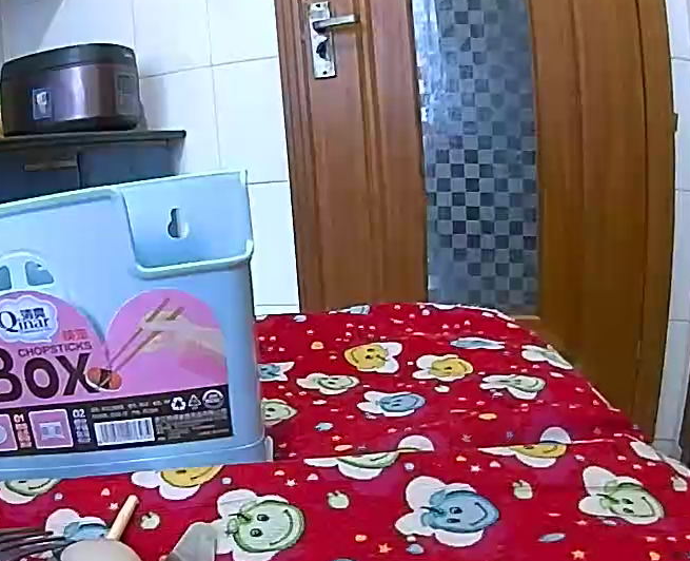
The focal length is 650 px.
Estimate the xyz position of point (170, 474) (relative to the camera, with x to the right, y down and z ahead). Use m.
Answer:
(-0.074, 0.080, 0.256)

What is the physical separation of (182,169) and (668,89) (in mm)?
1146

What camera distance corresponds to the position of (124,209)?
0.248 meters

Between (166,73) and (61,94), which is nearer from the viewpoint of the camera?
(61,94)

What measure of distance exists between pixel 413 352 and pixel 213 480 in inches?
8.47

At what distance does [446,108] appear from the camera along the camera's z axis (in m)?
1.382

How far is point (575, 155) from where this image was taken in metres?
1.343

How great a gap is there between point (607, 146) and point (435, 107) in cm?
38.3

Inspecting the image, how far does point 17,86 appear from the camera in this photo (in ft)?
4.041

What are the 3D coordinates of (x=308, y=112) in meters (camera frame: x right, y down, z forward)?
(-0.076, -0.382, 1.427)

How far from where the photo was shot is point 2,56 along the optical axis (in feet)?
5.112

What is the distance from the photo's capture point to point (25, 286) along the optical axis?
247 millimetres

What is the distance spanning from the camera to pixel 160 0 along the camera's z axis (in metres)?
1.458

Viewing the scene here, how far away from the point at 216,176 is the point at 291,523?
167 mm

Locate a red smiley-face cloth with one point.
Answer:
(491,527)

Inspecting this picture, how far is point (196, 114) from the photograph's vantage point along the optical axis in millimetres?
1507

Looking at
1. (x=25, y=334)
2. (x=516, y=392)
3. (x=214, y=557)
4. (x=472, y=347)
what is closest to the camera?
(x=214, y=557)

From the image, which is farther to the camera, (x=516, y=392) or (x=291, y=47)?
(x=291, y=47)
